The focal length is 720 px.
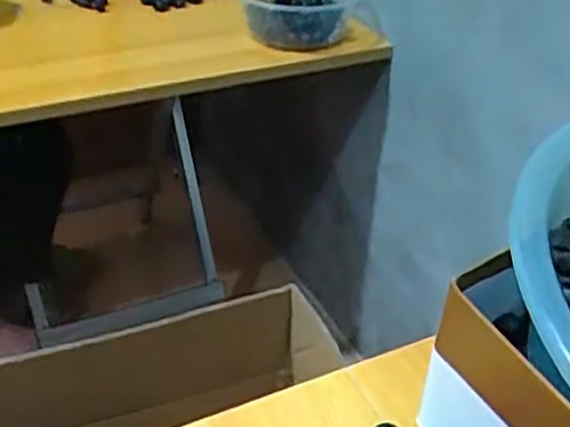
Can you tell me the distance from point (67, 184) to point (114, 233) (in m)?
0.122

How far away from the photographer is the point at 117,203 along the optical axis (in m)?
1.346

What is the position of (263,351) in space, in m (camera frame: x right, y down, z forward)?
(-0.025, 0.161, 0.833)

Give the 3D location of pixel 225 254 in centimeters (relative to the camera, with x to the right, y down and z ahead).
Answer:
(-13.4, 9.2, 162.6)

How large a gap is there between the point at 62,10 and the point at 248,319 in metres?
0.442

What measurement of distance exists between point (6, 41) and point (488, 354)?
629 mm

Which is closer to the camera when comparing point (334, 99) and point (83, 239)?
point (334, 99)

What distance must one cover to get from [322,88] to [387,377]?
0.648 m

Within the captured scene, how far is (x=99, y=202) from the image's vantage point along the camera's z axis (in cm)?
136.7

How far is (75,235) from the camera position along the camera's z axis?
1.344 meters

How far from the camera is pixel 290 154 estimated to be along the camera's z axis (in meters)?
1.254

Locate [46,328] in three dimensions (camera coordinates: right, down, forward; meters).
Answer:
(-0.360, 0.173, 1.080)

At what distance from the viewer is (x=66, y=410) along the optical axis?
0.756 meters

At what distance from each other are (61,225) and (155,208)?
17.6cm

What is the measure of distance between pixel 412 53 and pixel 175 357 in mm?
439

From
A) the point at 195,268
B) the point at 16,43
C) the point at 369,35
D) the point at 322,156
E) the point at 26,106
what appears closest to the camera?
the point at 26,106

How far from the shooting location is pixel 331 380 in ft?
1.396

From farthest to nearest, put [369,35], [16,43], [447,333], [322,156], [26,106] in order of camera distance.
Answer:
[322,156] > [369,35] > [16,43] > [26,106] > [447,333]

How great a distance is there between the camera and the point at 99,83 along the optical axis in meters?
0.729

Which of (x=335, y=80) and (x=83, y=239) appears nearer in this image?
(x=335, y=80)

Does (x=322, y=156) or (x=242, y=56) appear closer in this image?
(x=242, y=56)

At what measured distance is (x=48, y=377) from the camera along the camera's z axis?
29.09 inches

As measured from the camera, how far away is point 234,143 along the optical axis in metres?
1.224
